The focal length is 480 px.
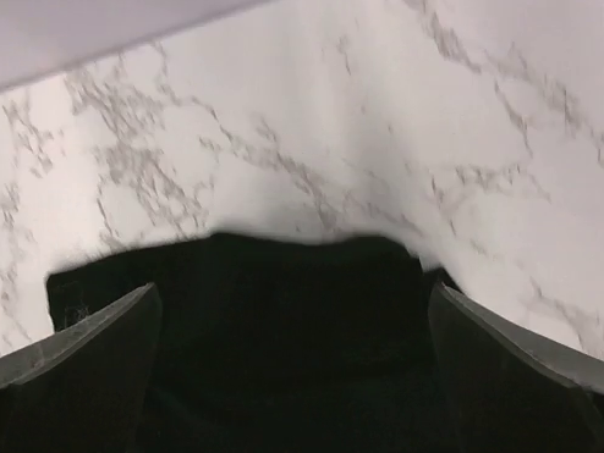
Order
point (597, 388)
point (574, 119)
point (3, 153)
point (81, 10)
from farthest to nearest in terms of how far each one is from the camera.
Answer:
point (3, 153) > point (574, 119) > point (81, 10) > point (597, 388)

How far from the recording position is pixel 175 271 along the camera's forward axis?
234mm

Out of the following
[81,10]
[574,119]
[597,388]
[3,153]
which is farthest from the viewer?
[3,153]

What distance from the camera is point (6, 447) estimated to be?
0.071m

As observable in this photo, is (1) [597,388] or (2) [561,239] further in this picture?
(2) [561,239]

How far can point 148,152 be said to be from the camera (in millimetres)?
239

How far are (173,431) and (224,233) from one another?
0.100 m

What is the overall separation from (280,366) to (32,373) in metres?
0.156

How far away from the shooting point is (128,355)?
122mm

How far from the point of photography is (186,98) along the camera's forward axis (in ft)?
0.782

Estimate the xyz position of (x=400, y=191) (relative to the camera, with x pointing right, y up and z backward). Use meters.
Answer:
(0.047, 0.017, -0.228)

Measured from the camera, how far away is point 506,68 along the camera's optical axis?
22.7 cm

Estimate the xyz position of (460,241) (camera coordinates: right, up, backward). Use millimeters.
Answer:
(75, -7, -225)

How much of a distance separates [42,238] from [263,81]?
0.138 m

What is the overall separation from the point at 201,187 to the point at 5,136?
108mm

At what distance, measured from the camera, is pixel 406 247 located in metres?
0.227

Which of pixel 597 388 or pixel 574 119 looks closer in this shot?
pixel 597 388

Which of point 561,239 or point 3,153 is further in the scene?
point 3,153

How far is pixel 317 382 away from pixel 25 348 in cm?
15.3

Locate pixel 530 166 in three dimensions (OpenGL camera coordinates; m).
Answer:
(0.107, 0.028, -0.224)

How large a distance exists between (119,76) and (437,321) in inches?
7.73

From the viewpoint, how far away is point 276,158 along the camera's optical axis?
9.20 inches

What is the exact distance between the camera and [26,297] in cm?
24.1
